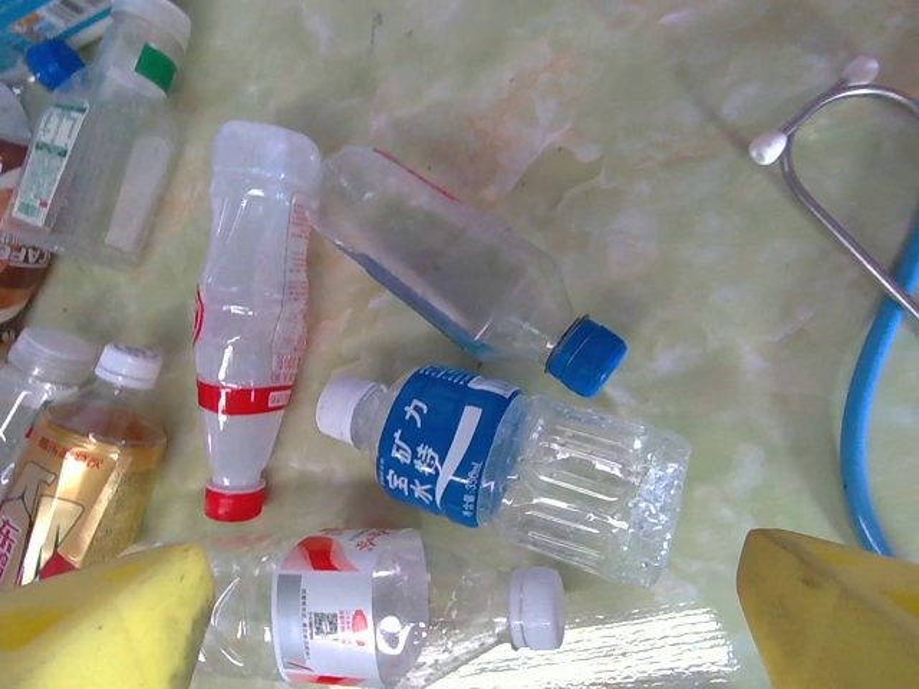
Horizontally in the image, which side of the slim bottle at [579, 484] is the gripper on? -> left
Is it at most 6cm in a straight line from the gripper's fingertips to the blue label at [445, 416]? -> no
